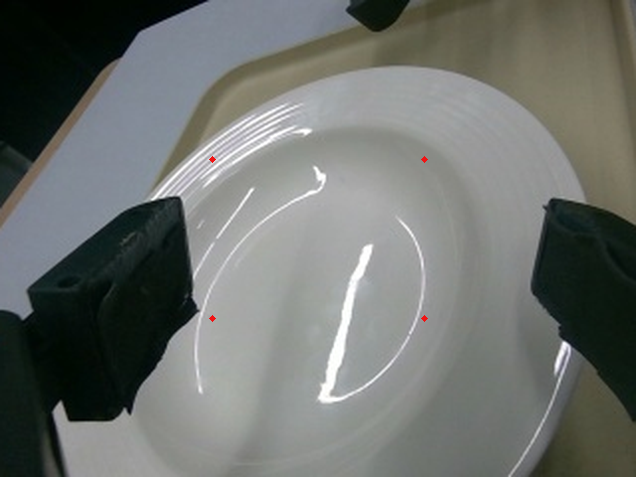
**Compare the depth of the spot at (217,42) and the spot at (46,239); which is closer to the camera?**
the spot at (46,239)

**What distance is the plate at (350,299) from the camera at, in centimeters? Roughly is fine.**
about 18 cm

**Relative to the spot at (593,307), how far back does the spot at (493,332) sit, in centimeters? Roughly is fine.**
about 4 cm

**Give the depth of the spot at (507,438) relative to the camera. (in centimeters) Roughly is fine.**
about 10 cm

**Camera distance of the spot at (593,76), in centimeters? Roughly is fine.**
about 18 cm

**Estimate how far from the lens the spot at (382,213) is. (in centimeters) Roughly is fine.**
about 20 cm

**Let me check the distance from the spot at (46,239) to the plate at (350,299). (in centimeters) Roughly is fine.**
about 29 cm

